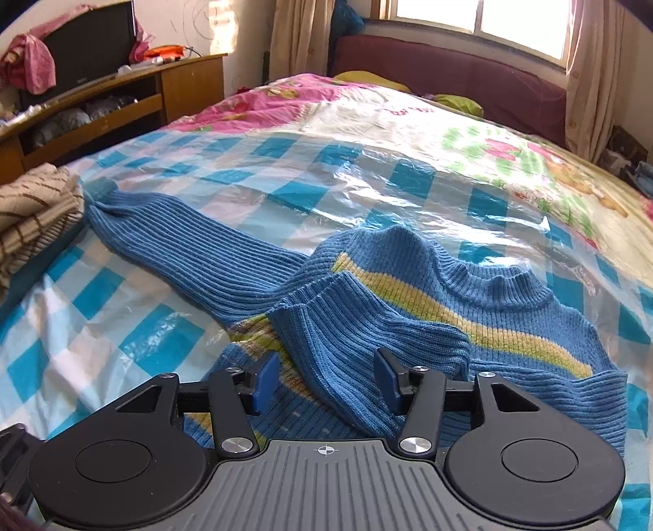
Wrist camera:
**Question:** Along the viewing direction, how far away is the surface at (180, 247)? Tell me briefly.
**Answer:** It's roughly 25.8 centimetres from the lens.

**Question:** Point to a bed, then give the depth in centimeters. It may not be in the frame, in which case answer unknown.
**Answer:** (205, 196), 32.8 centimetres

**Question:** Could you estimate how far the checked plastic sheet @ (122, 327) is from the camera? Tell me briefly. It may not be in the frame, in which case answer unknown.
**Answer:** 21.1 centimetres from the camera.

